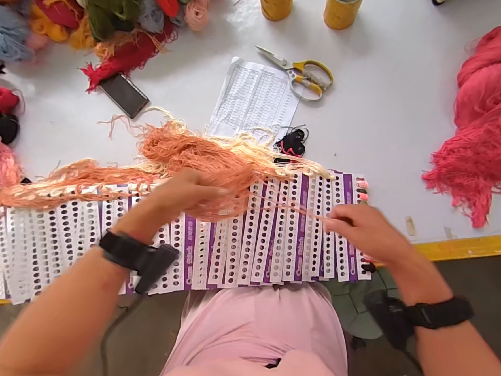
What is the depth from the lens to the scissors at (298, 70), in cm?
57.5
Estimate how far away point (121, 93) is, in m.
0.620
